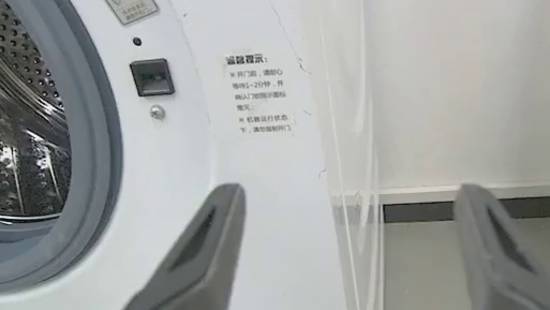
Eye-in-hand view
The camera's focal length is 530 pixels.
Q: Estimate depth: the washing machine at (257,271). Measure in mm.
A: 363mm
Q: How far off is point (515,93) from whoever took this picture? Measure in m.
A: 0.80m
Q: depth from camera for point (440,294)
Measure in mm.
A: 788mm
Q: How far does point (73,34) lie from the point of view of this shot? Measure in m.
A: 0.33m
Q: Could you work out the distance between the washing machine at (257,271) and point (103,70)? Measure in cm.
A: 16cm
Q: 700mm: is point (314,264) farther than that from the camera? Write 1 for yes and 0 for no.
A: 0
